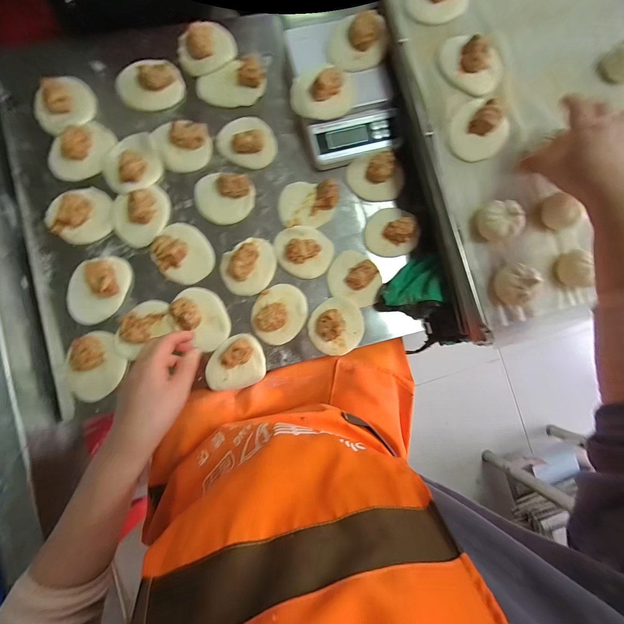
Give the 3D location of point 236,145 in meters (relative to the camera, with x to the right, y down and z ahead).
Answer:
(-0.122, -0.269, 0.446)

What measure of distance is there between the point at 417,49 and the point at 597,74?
0.979 feet

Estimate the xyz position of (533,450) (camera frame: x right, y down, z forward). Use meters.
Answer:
(0.999, 0.626, 1.249)

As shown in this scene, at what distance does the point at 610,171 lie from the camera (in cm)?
28.3

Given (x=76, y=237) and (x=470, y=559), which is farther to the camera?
(x=76, y=237)

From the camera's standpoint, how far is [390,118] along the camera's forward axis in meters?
0.459

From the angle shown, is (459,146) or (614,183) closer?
(614,183)

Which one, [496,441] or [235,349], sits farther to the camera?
[496,441]

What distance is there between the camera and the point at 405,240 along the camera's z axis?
0.456 meters

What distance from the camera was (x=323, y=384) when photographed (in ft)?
1.610

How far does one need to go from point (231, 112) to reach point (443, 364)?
136.3 cm

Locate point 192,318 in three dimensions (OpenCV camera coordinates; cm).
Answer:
(-17.7, 0.9, 40.9)

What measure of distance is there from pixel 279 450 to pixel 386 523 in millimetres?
116

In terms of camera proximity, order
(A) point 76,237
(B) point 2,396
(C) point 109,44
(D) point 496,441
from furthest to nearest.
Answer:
(D) point 496,441
(C) point 109,44
(A) point 76,237
(B) point 2,396

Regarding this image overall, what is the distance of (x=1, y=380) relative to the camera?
1.200 feet

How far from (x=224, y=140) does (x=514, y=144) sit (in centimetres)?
44.6

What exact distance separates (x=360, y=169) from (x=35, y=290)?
0.549 m

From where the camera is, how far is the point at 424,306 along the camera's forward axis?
1.467ft

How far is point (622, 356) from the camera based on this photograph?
0.265 metres

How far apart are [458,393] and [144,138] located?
4.970ft

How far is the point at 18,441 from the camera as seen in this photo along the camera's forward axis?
36.4cm

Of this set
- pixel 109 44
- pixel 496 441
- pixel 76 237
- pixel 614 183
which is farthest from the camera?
pixel 496 441

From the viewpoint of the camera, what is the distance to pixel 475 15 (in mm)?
429
